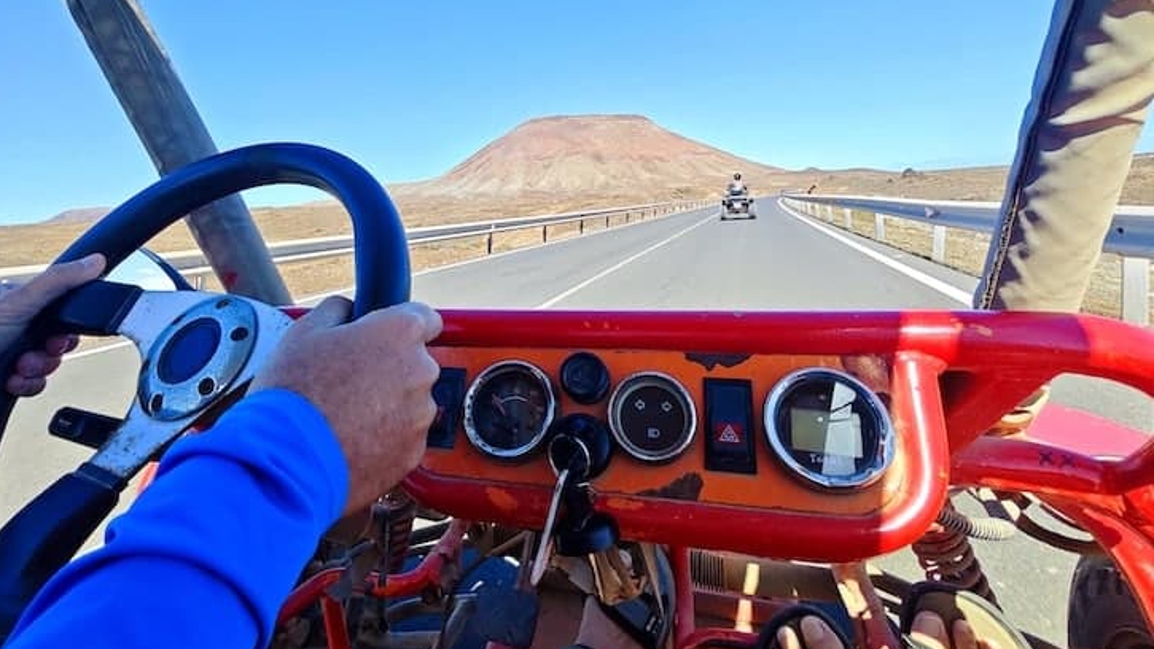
Along its longest axis, how long is the orange dashboard panel in centimetres? Roughly is fine.
Answer:
That's around 36 centimetres.
Estimate, in the real 3D scene, the distance from the orange dashboard panel near (x=647, y=428) to the coil spring near (x=951, y=560). Measure in centimetres. Roughly is fine.
Answer:
Around 52 centimetres.
